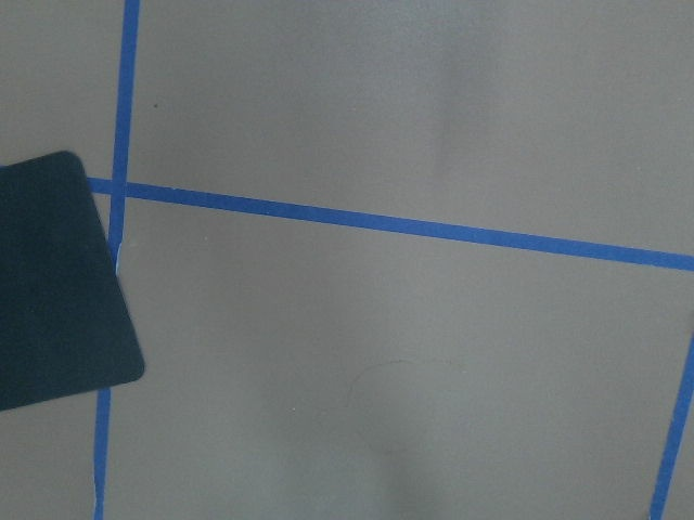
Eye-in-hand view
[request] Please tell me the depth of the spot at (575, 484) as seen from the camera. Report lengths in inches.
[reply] 13.9 inches.
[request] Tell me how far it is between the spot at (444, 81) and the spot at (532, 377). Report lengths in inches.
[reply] 8.1 inches.
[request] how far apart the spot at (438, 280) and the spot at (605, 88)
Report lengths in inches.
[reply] 6.3 inches.
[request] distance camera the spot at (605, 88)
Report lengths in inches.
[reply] 12.3 inches.
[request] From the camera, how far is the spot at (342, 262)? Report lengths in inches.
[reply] 13.2 inches.
